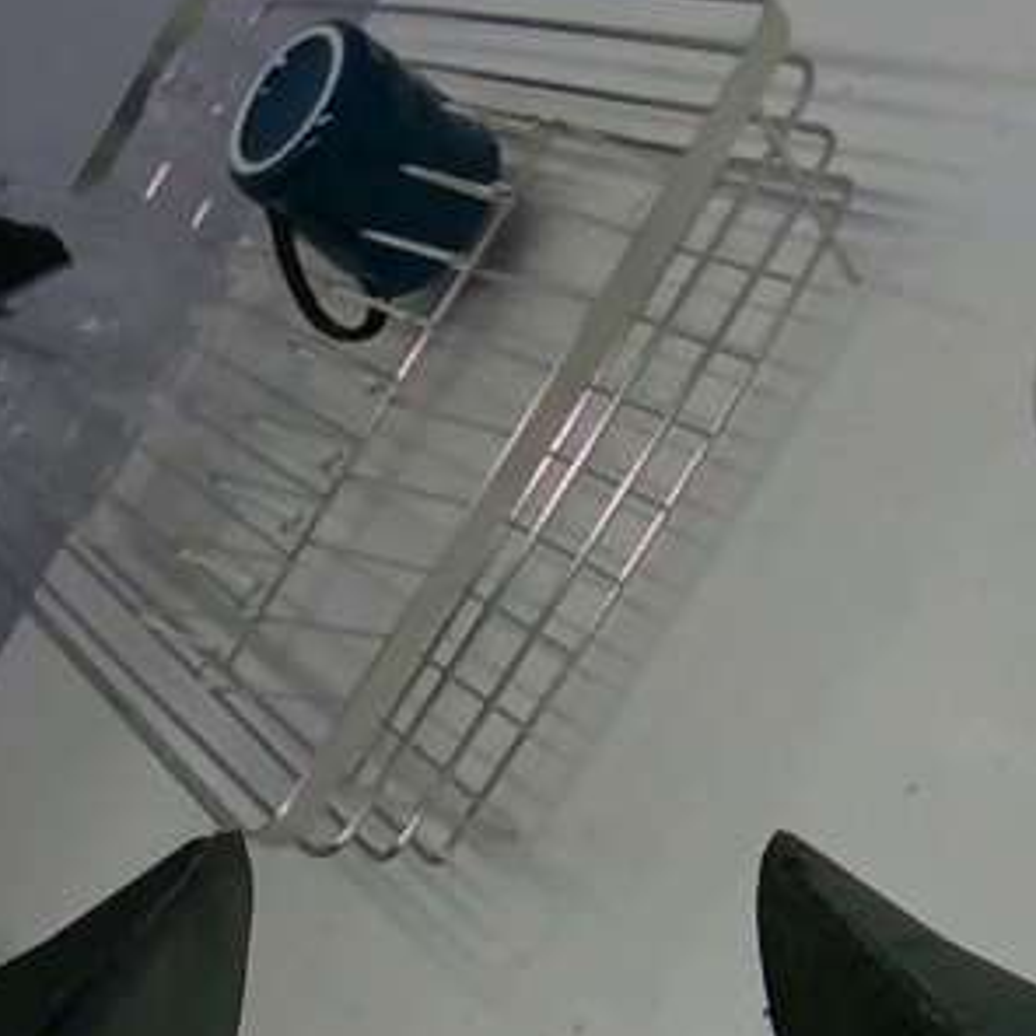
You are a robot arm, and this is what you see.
**Question:** The rack and the mug: which one is nearer to the camera?
**Answer:** the rack

**Question:** How far should the jaws open to grab the mug?
**Answer:** 8.9 centimetres

